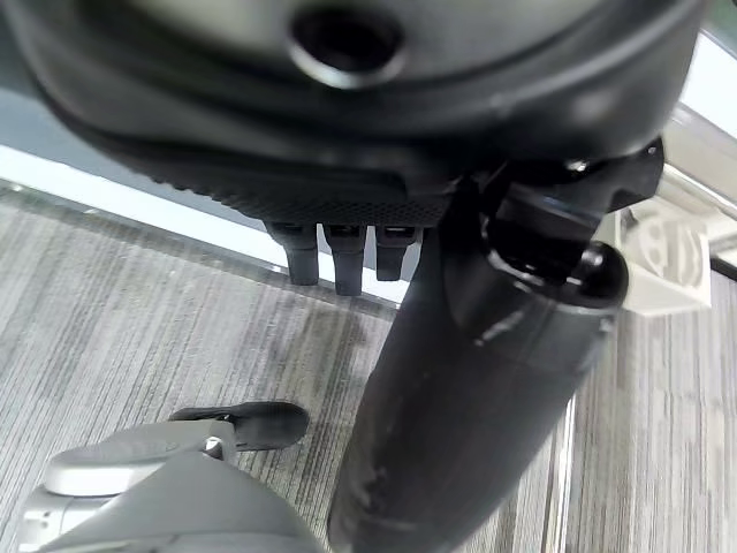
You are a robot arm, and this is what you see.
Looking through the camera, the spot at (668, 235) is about 28.9 in away.
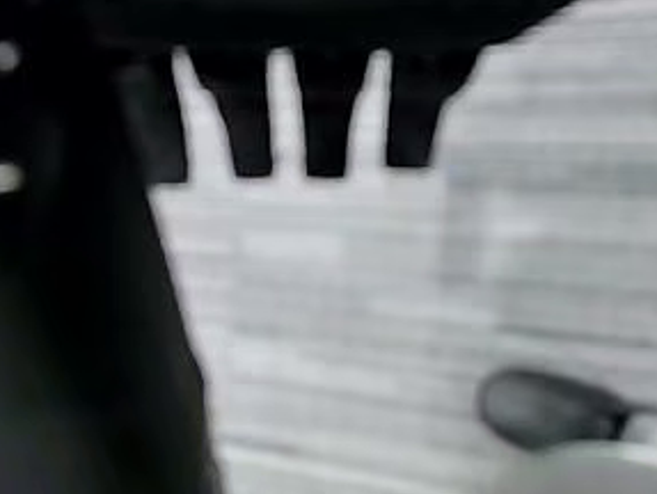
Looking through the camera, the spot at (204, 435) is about 2.8 in away.
